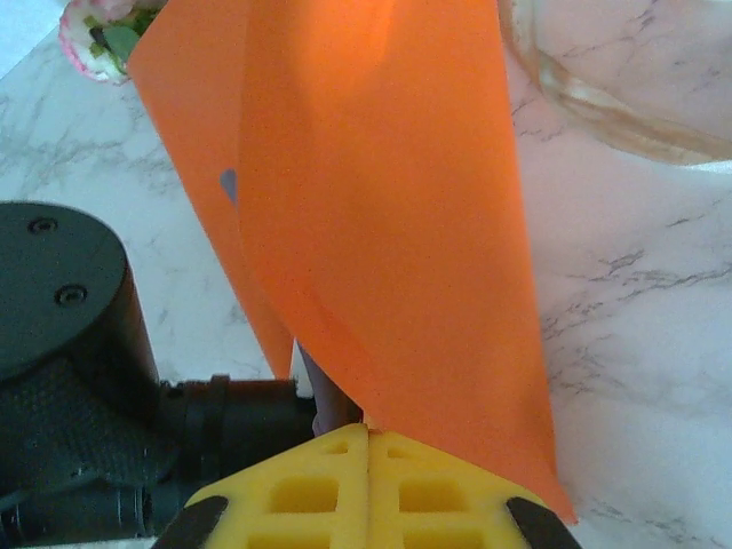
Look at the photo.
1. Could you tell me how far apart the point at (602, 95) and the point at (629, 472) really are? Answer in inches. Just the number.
6.9
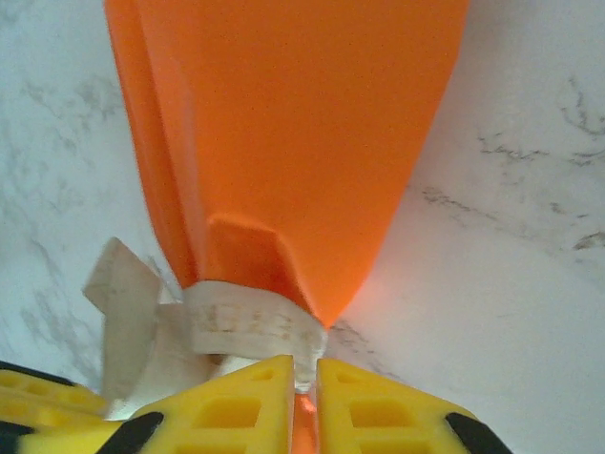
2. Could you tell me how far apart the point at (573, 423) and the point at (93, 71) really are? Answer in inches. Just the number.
15.7
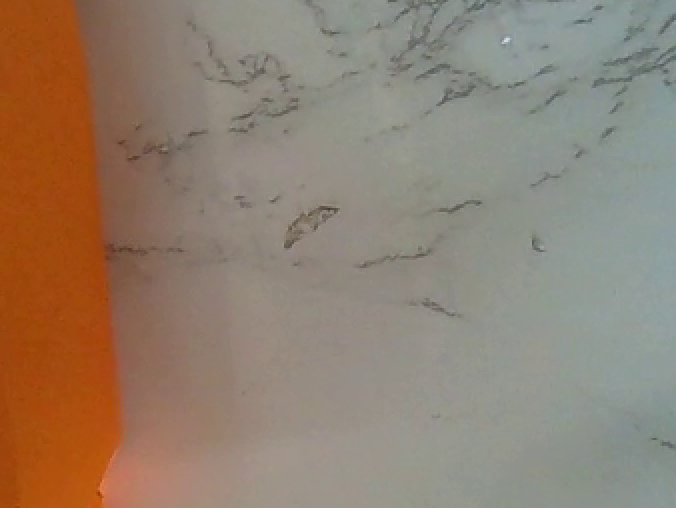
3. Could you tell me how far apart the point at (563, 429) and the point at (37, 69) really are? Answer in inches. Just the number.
5.1
